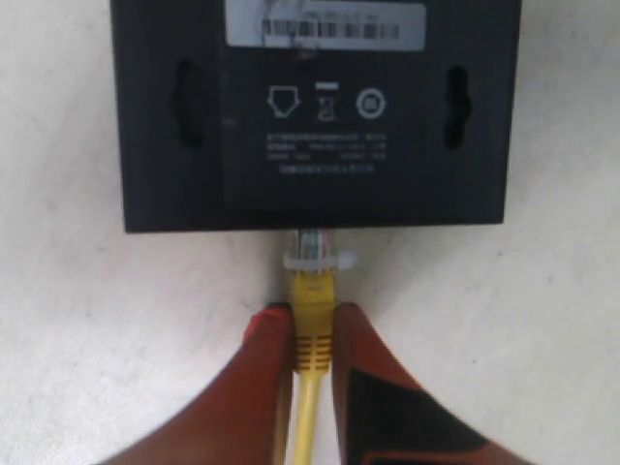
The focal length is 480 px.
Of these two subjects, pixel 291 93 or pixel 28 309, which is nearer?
pixel 291 93

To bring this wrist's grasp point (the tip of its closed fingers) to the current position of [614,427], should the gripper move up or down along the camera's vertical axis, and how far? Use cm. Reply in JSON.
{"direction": "down", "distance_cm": 4.0}

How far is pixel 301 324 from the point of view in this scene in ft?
0.387

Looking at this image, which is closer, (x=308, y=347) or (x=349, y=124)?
(x=349, y=124)

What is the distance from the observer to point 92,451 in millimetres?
135

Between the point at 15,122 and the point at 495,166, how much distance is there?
112mm

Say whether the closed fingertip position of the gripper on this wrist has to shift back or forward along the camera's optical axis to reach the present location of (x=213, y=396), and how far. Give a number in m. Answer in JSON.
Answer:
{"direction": "back", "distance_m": 0.043}

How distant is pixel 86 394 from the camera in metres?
0.132

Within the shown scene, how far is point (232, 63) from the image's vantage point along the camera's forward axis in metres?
0.091

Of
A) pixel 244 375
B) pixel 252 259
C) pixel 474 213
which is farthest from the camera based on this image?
pixel 252 259

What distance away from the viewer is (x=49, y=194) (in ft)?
0.396

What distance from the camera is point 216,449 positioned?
0.202 ft

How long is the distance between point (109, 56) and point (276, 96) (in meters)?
0.048

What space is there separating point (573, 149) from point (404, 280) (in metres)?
0.060

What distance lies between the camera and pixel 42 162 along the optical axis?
4.68 inches

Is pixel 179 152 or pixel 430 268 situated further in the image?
pixel 430 268

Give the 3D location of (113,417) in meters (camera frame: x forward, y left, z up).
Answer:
(0.134, 0.054, -0.057)

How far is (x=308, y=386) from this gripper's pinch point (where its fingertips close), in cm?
1.4

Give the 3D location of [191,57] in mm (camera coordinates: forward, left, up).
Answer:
(90, 22, 29)

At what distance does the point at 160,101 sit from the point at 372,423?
0.222ft

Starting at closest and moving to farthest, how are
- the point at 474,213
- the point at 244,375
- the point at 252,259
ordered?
the point at 244,375, the point at 474,213, the point at 252,259

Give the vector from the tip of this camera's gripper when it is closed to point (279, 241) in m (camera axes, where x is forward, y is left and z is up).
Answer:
(0.010, 0.010, 0.023)

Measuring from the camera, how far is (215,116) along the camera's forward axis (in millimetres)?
93

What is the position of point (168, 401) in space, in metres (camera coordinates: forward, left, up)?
(0.134, 0.039, -0.053)

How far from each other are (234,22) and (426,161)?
4.7cm

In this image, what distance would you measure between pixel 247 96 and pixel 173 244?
0.171ft

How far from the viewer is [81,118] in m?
0.117
